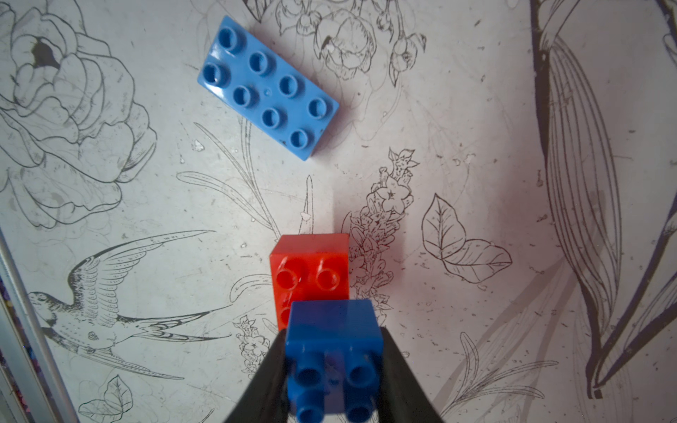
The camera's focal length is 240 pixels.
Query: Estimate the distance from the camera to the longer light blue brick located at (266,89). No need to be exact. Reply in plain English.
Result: The depth is 0.11 m.
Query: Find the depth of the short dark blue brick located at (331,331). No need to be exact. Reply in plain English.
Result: 0.08 m from the camera.
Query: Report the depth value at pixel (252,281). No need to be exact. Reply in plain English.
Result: Pixel (252,281) sits about 0.17 m away.
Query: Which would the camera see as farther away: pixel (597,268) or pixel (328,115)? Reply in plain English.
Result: pixel (597,268)
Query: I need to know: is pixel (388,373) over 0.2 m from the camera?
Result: Nope
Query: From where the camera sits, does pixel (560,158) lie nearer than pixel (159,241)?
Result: Yep
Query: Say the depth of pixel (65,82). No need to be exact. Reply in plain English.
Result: That's 0.14 m.
